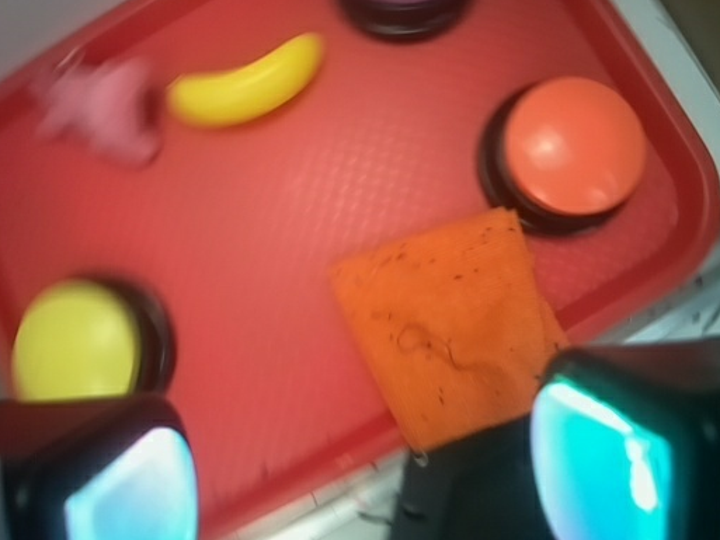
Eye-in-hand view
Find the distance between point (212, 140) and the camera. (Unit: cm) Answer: About 27.1 centimetres
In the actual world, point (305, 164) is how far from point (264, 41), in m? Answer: About 0.082 metres
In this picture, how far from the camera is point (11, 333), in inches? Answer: About 10.4 inches
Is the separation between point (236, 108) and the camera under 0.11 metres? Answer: No
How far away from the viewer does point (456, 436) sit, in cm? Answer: About 23.4 centimetres
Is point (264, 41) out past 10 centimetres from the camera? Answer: Yes
